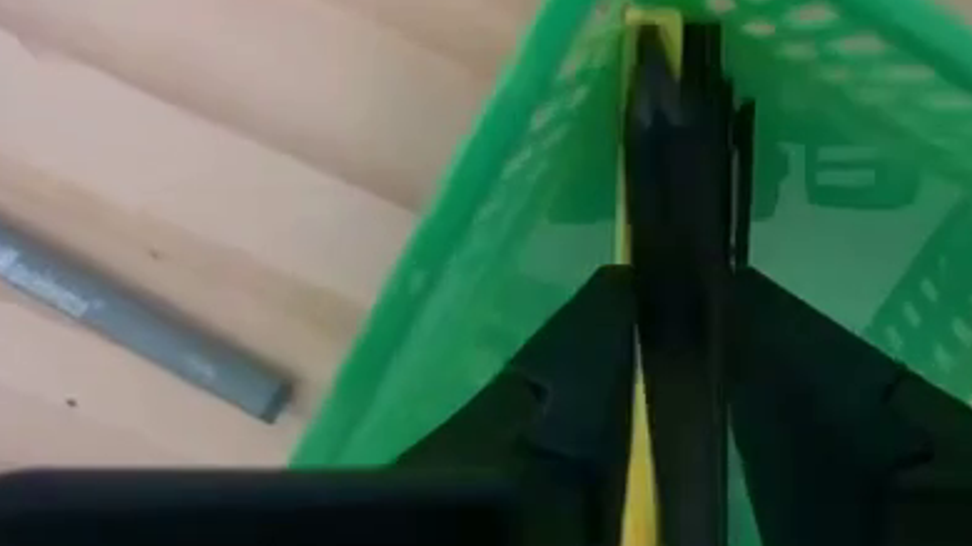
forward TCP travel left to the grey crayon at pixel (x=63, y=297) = 3.7 cm.
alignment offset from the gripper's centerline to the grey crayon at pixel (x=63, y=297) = Left 11.4 cm, down 2.2 cm.
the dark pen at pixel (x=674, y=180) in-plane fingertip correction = Left 0.2 cm, up 1.6 cm.
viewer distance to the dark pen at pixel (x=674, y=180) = 10.6 cm.
